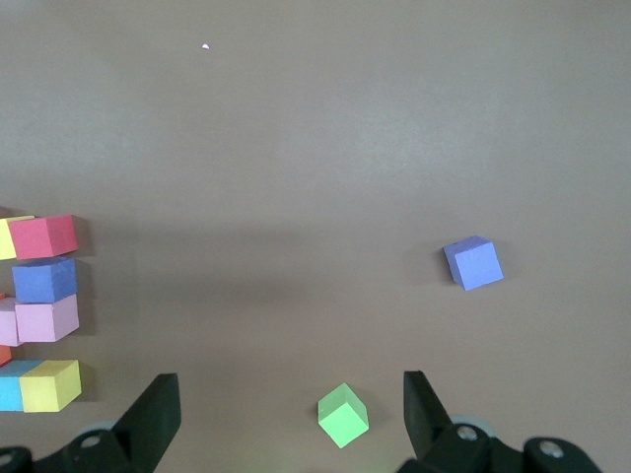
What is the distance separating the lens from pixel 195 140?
0.605 meters

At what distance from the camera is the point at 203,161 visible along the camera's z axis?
610 millimetres

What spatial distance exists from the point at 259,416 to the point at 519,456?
656 mm

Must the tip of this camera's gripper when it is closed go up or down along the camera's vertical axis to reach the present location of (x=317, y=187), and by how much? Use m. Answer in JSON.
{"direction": "up", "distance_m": 0.140}

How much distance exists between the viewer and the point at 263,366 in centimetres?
66.5

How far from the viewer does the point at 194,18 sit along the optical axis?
57.4cm

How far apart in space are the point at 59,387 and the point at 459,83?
0.816 m

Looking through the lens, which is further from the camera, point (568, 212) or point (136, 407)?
point (568, 212)

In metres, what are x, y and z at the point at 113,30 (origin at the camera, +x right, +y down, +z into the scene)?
(-0.315, -0.321, 0.583)

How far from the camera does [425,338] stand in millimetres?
643

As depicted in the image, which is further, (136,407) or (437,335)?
(437,335)

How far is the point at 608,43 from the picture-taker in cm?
55.5

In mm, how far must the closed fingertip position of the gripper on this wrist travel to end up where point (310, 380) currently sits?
536

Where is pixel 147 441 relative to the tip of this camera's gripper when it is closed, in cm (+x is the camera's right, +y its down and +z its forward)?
(-4.4, 0.6, -4.2)

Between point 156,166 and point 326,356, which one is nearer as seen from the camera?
point 156,166

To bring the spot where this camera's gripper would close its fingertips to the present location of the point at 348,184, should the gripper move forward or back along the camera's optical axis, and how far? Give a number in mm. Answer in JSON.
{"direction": "forward", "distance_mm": 442}

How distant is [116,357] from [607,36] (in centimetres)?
93.9

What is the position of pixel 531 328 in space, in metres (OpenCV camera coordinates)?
(0.357, 0.151, 0.631)

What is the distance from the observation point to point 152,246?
0.638 metres

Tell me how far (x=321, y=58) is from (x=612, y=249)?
549mm

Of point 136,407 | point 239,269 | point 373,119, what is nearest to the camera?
point 136,407

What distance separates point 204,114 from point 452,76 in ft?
1.262

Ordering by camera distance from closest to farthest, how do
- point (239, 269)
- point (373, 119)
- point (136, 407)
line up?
point (136, 407), point (373, 119), point (239, 269)

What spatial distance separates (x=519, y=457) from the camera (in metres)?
0.101

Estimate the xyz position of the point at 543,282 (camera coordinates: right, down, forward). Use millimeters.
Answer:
(368, 72, 618)

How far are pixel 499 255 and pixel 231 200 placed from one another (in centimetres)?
44.3

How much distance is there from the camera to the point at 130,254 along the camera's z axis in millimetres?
642
